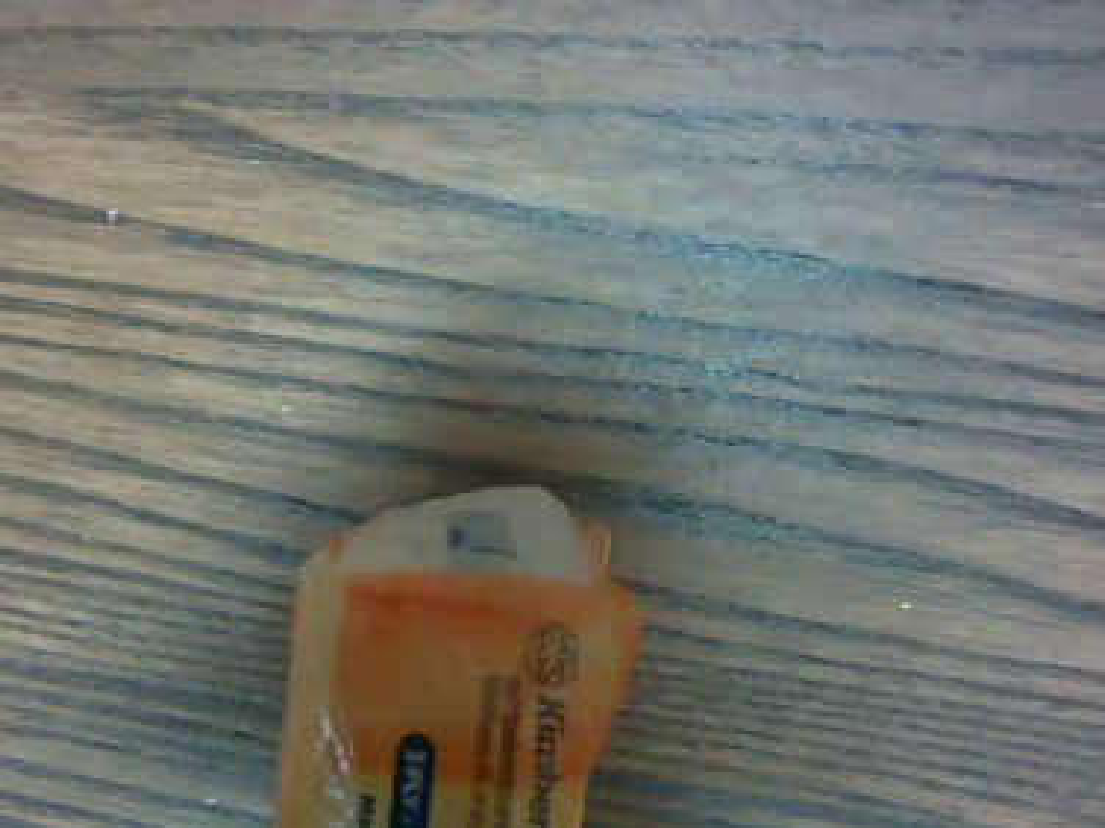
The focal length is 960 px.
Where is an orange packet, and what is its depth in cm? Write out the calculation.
Location: (465, 618)
Opposite edges: (279, 757), (583, 789)
Apparent span = √((583 - 279)² + (789 - 757)²) = 306 px
True span ≈ 2.2 cm
Depth = focal length · true span / apparent span = 960 · 2.2 / 306 = 6.9 cm
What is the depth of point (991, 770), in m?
0.111
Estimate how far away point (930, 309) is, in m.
0.109
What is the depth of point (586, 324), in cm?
11.4
